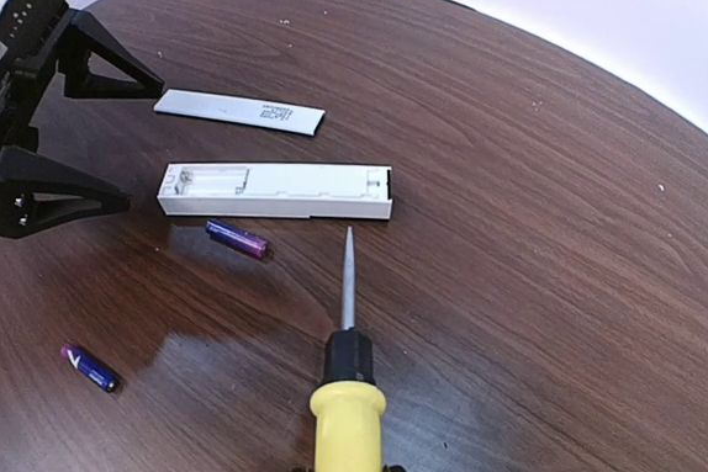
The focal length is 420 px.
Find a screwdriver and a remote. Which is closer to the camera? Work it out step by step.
Screwdriver: at (348, 420), depth ≈ 9.1 cm
Remote: at (274, 189), depth ≈ 25.2 cm
Comparison: 9.1 < 25.2
Closer to the camera: screwdriver
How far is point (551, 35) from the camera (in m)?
0.411
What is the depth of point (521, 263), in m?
0.252
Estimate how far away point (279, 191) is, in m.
0.252
